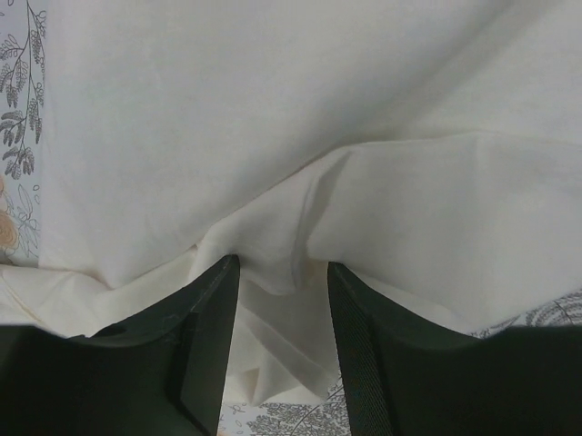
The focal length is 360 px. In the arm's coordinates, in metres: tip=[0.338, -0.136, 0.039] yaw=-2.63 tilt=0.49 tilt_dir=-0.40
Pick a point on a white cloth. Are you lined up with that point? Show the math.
White cloth: pixel (201, 117)
Going straight down, the gripper lands at: (280, 264)
Offset right in the image ≈ -0.026 m
Offset up in the image ≈ 0.060 m
Image right, in the arm's axes = (cos(yaw), sin(yaw)) = (cos(-2.63), sin(-2.63)) = (-0.872, -0.490)
Image up, in the arm's axes = (-sin(yaw), cos(yaw)) = (0.490, -0.872)
Move = offset right × image right + offset up × image up = -0.026 × (-0.872, -0.490) + 0.060 × (0.490, -0.872) = (0.052, -0.040) m
Target = tip + move = (0.338, -0.136) + (0.052, -0.040) = (0.390, -0.176) m
Distance to move = √(0.052² + (-0.040)²) = 0.066 m
Lined up (within 0.02 m)? 0.066 ≥ 0.02, so no
